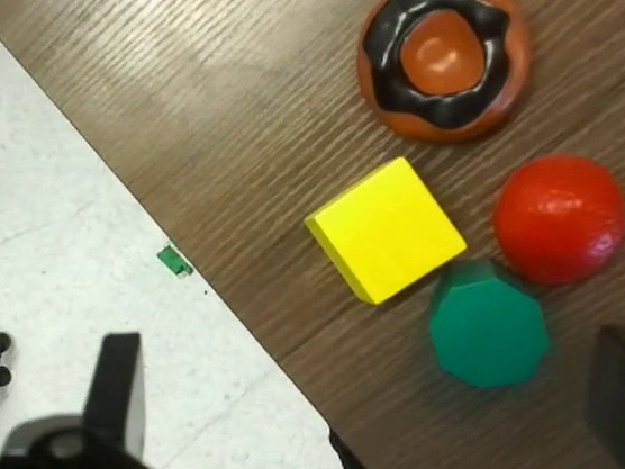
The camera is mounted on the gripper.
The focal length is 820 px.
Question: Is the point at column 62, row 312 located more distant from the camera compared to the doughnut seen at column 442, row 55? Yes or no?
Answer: Yes

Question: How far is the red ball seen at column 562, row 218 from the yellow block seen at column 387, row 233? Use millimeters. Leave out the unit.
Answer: 59

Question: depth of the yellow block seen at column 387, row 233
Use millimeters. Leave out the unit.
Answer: 303

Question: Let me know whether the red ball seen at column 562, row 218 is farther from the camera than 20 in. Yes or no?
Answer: No

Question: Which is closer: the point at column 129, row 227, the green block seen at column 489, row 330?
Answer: green block seen at column 489, row 330

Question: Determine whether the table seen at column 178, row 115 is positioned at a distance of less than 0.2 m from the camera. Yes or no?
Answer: No

